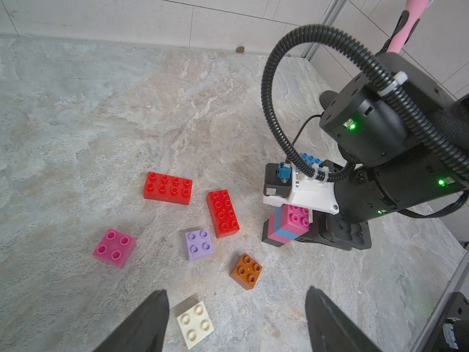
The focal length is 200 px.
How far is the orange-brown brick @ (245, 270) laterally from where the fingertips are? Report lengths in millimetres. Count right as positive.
9

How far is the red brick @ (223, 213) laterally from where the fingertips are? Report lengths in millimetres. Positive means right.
-21

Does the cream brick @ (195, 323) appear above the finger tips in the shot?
no

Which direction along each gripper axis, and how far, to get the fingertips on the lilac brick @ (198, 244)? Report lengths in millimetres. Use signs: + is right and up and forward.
[-50, -88, 128]

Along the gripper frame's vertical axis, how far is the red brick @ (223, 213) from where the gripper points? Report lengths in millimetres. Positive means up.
-75

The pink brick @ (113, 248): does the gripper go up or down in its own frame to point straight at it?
down

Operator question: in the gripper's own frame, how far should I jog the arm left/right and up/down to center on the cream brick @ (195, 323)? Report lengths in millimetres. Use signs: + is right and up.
[-46, -132]

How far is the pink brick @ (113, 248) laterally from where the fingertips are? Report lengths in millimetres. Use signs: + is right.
-138

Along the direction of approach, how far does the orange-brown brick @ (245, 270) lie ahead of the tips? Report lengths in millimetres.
117

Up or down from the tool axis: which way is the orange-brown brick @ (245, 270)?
down

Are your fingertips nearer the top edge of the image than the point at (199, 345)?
yes

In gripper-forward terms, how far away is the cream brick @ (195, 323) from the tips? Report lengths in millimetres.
63

